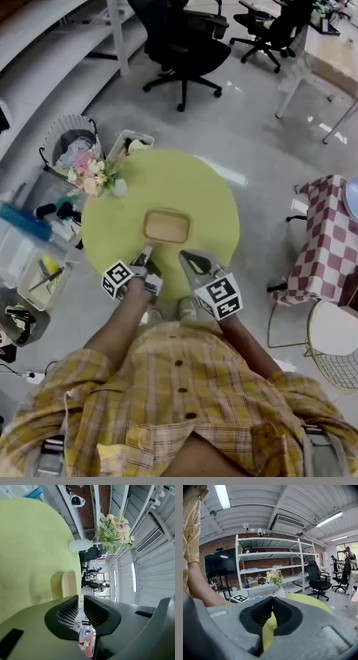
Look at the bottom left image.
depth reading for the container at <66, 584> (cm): 26
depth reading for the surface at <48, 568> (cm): 15
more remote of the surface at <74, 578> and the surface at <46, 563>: surface at <74, 578>
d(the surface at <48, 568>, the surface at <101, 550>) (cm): 180
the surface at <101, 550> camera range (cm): 173
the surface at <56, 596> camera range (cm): 15
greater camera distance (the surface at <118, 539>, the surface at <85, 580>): surface at <85, 580>
